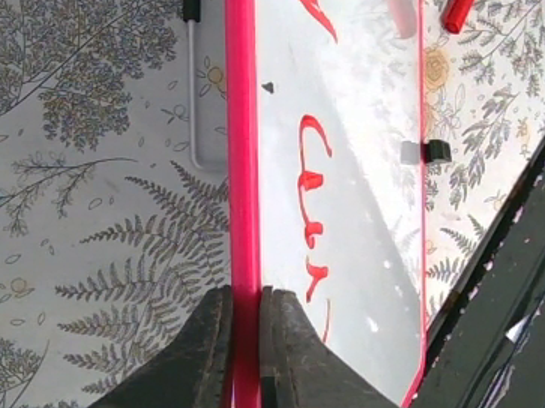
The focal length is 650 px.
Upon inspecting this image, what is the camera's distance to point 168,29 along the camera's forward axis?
1.222 ft

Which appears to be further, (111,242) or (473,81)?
(473,81)

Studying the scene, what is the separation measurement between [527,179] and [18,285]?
38.1 centimetres

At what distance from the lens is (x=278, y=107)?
15.9 centimetres

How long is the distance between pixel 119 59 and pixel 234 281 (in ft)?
0.826

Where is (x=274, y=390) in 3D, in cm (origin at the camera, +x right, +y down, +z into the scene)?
(0.0, 2.5, 8.4)

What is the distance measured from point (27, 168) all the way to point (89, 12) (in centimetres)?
9.1

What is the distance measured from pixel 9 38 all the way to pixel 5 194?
0.081 metres

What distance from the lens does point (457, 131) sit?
473 millimetres

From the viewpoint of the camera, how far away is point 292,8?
0.170 metres

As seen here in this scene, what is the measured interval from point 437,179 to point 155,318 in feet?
0.739

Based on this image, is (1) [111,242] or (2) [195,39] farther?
(2) [195,39]

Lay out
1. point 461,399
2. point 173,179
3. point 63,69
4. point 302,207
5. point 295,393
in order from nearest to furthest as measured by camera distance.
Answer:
1. point 295,393
2. point 302,207
3. point 63,69
4. point 173,179
5. point 461,399

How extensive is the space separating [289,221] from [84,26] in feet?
0.770

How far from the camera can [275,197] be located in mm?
156

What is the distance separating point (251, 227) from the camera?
5.57 inches

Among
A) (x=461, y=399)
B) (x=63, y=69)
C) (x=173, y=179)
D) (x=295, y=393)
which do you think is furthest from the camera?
(x=461, y=399)

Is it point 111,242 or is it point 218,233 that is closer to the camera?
point 111,242

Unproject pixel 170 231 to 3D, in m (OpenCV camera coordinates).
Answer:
(-0.059, 0.016, 0.372)

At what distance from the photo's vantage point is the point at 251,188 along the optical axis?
142 mm

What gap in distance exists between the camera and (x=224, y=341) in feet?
0.343

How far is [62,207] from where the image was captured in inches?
13.56

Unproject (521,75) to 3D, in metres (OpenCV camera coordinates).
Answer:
(0.193, -0.099, 0.504)
